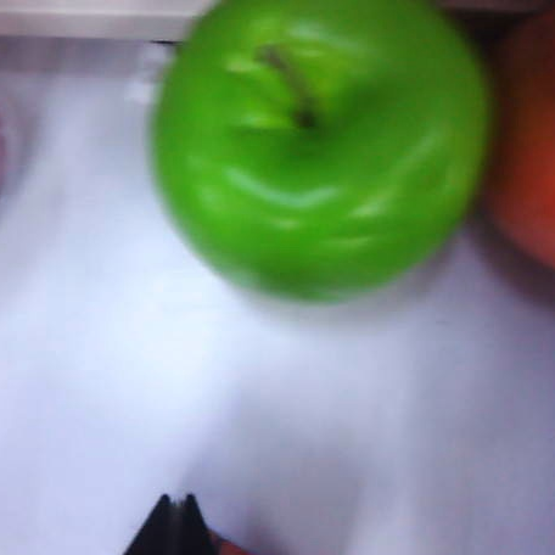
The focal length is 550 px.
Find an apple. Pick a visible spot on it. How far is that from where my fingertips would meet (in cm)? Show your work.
Where the fingertips would meet: at (176, 505), depth ≈ 9.6 cm
Apple: at (319, 147), depth ≈ 11.5 cm
Forward = object depth - fingertip depth = 11.5 - 9.6 = 1.9 cm
Right of the fingertips ≈ 2.8 cm
Down from the fingertips ≈ -6.7 cm
Distance = √(forward² + right² + down²) = √(1.9² + 2.8² + (-6.7)²) = 7.5 cm
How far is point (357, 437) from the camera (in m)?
0.17
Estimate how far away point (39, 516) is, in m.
0.18
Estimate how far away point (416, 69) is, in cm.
11.4
